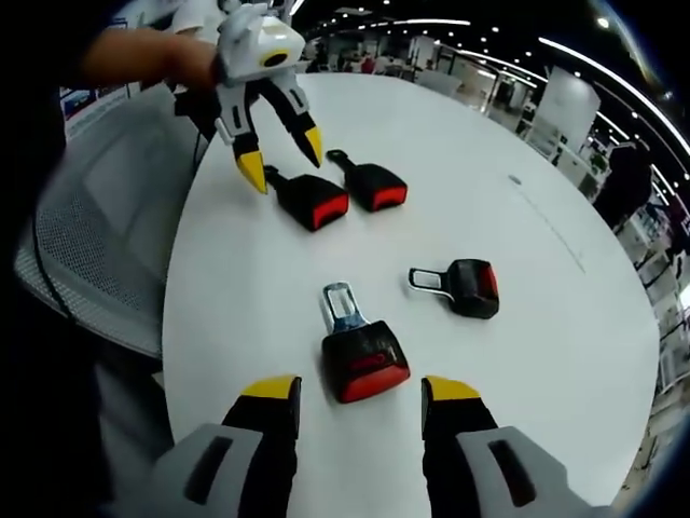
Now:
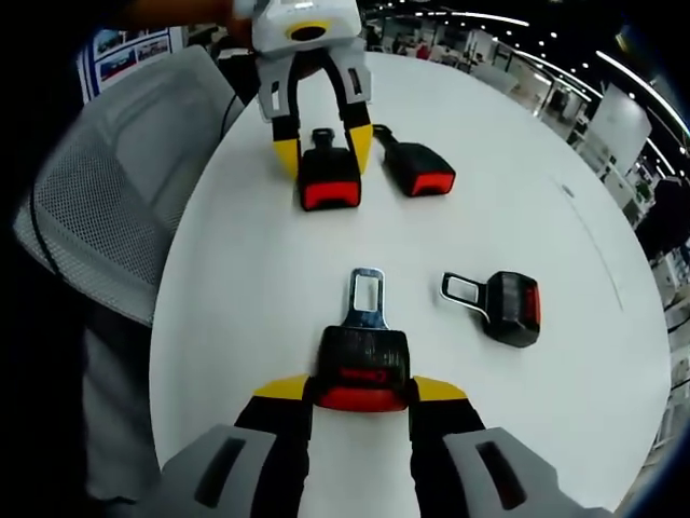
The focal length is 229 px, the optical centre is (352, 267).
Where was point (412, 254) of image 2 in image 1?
[380, 258]
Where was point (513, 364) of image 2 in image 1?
[481, 334]
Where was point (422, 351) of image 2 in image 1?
[402, 334]
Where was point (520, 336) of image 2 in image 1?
[483, 309]
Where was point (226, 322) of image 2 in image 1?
[234, 338]
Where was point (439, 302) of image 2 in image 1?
[409, 293]
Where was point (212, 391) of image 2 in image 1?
[232, 401]
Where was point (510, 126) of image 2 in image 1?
[456, 129]
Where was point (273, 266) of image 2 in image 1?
[266, 285]
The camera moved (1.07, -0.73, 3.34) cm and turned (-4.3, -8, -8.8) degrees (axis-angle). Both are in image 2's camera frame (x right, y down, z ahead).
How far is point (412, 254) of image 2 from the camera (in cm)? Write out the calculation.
In image 1: (380, 258)
Lens distortion: small
Without the rotation = (380, 258) rotated by (4.3, 8, 8.8) degrees = (416, 247)
Parallax in y = 247 − 254 = -7 px, too small to triangulate
Depth ≈ 17.7 cm
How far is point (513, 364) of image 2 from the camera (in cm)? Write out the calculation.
In image 1: (481, 334)
Lens distortion: too large to triangulate
Depth ≈ 13.3 cm
